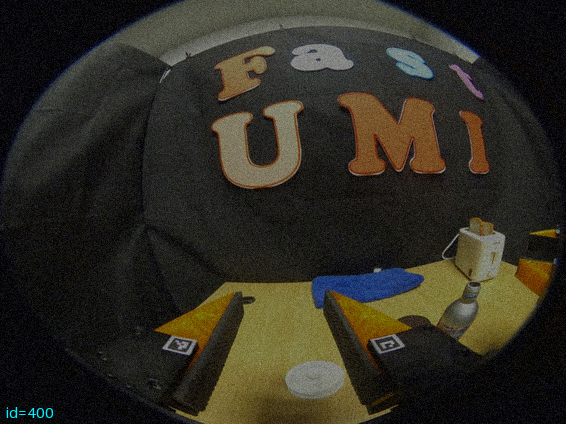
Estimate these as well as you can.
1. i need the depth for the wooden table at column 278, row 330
Estimated at 37.9 centimeters.
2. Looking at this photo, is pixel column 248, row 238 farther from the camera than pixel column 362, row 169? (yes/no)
Yes
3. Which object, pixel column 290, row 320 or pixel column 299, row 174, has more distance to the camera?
My answer is pixel column 299, row 174.
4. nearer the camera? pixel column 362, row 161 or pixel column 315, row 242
Pixel column 362, row 161 is closer to the camera.
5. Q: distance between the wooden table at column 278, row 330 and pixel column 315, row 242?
I'd say 33.3 centimeters.
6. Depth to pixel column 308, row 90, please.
Estimated at 50.6 centimeters.
